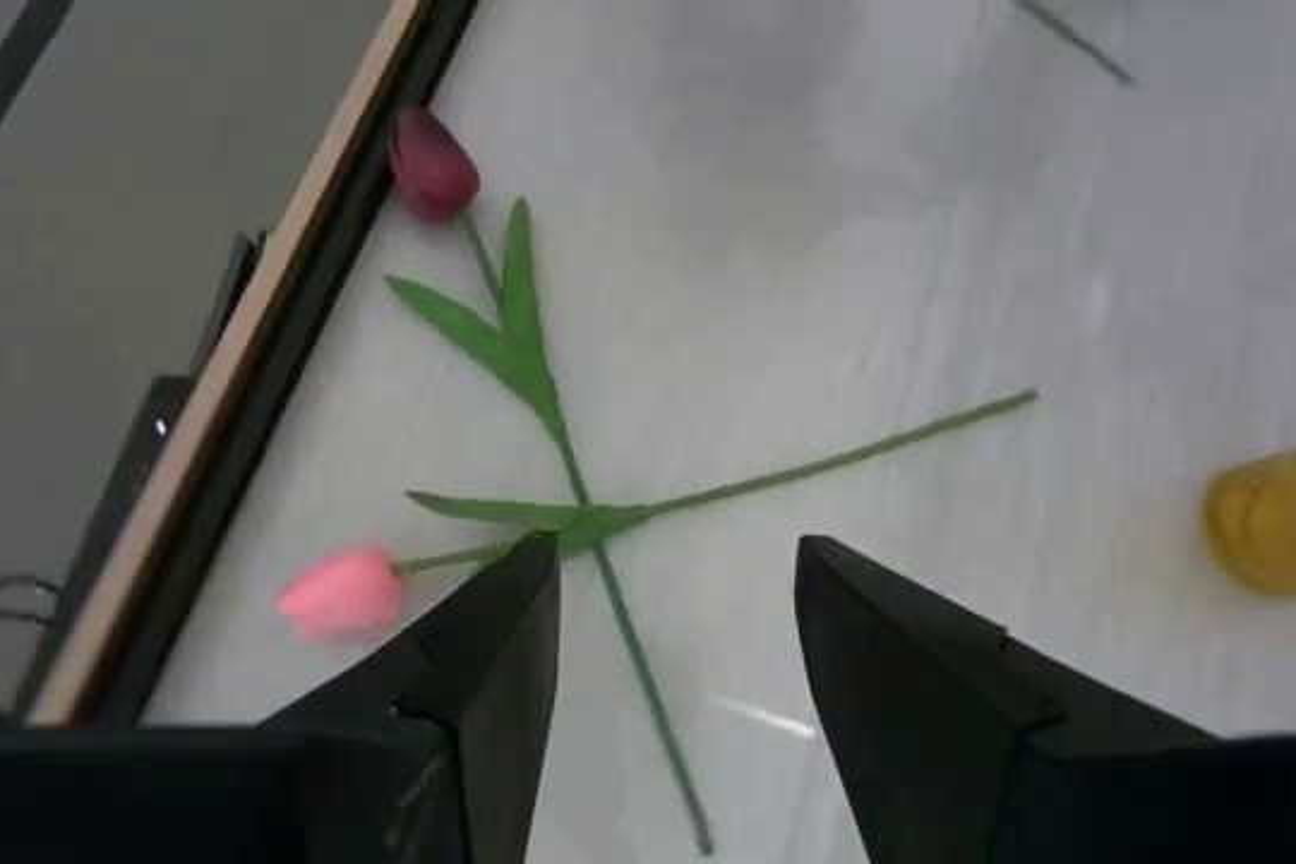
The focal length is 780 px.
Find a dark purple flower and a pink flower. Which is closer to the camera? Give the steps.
Dark purple flower: pixel (433, 164), depth ≈ 33.7 cm
Pink flower: pixel (344, 589), depth ≈ 29.8 cm
Compare the depths: 29.8 < 33.7
Answer: pink flower
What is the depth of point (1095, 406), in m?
0.361
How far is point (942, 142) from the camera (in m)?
0.393
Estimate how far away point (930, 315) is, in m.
0.369
